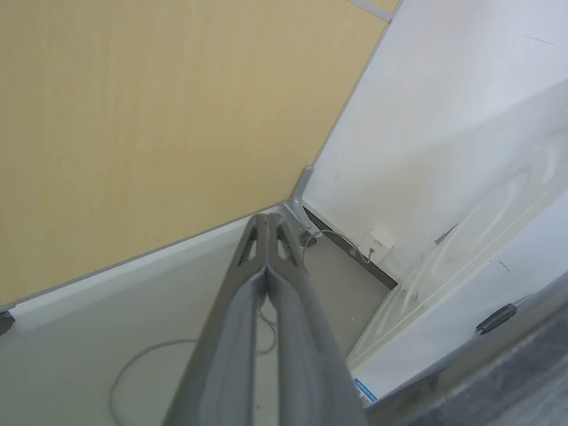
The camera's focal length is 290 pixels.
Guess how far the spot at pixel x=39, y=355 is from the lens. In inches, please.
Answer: Roughly 22.0 in
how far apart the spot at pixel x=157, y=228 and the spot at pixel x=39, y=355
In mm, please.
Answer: Roughly 350 mm
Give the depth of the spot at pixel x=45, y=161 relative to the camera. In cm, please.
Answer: Roughly 41.9 cm
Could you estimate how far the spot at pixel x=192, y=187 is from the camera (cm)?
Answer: Roughly 71.2 cm
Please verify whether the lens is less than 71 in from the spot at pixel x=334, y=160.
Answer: Yes
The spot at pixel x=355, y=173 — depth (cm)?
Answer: Roughly 106.6 cm
